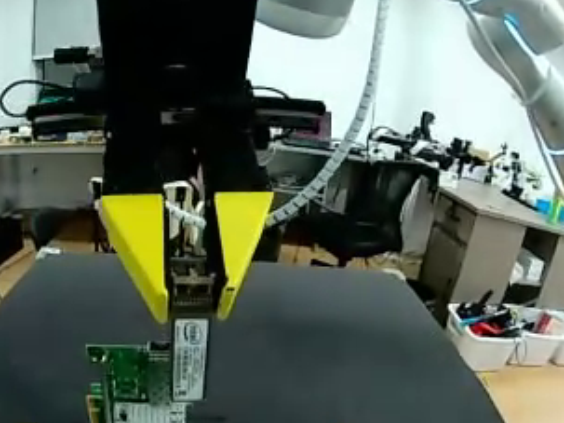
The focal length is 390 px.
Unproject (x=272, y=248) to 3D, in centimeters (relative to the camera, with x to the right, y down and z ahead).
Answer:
(-5.4, 21.5, 227.4)

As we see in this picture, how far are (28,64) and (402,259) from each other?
3.493 m

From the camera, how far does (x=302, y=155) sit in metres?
2.875

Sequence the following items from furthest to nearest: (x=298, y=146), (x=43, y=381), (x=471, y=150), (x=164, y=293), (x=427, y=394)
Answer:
(x=298, y=146) → (x=471, y=150) → (x=427, y=394) → (x=43, y=381) → (x=164, y=293)

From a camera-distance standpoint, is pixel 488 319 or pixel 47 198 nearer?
pixel 488 319

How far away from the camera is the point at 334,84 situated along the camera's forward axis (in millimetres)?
2962

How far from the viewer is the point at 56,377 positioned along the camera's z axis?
34.2cm

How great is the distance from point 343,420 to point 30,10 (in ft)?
12.174

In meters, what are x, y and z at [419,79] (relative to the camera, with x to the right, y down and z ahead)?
(1.163, -1.098, 2.957)

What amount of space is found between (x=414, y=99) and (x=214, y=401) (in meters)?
3.088

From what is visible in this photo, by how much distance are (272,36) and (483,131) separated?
187.8 cm

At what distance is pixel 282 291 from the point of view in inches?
24.04

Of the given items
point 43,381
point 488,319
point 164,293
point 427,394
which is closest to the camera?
point 164,293

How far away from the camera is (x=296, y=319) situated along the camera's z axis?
21.30 inches

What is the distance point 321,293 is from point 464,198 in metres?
1.591

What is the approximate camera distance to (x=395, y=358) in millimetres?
487

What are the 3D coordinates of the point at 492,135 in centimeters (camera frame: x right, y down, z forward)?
(186.8, -73.5, 305.0)

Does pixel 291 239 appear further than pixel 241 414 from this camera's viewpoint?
Yes

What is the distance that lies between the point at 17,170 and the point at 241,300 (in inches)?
121.76

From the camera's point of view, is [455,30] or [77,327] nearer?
[77,327]

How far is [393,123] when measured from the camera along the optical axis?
3.038 metres

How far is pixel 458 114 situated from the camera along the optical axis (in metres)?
3.019

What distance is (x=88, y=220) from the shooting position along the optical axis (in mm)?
2895
